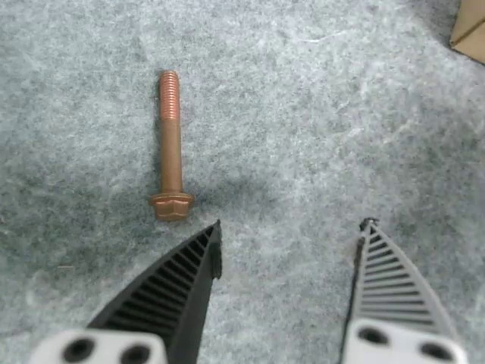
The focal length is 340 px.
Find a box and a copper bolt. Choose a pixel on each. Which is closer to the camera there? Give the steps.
Box: pixel (474, 29), depth ≈ 19.1 cm
Copper bolt: pixel (171, 144), depth ≈ 16.3 cm
Depths: 16.3 < 19.1
Answer: copper bolt
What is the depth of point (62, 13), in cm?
17.8
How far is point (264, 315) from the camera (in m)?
0.158
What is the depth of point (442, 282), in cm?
17.3
